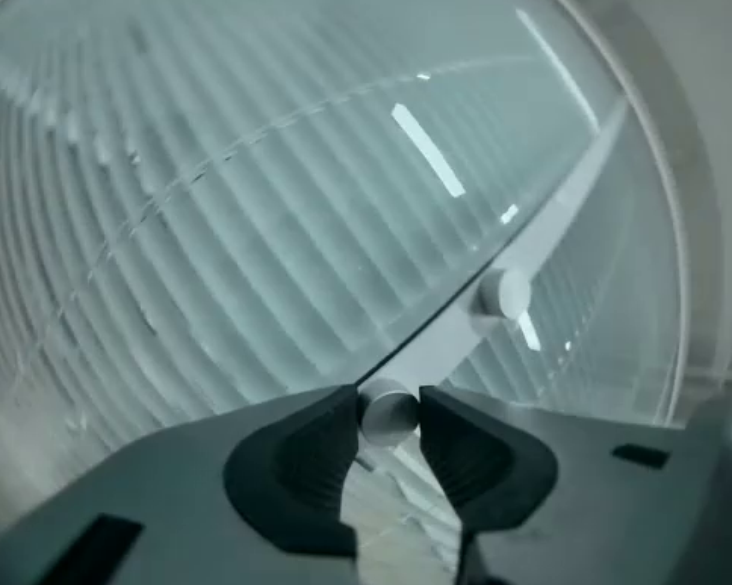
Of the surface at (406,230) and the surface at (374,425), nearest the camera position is the surface at (374,425).
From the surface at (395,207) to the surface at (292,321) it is 9.4 cm.
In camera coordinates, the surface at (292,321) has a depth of 12.7 cm.
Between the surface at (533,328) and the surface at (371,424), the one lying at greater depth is the surface at (533,328).
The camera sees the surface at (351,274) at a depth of 13.4 cm.
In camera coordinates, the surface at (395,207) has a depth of 13.9 cm.
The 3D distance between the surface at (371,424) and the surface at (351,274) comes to 8.1 cm.
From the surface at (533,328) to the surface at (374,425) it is 18.3 cm.
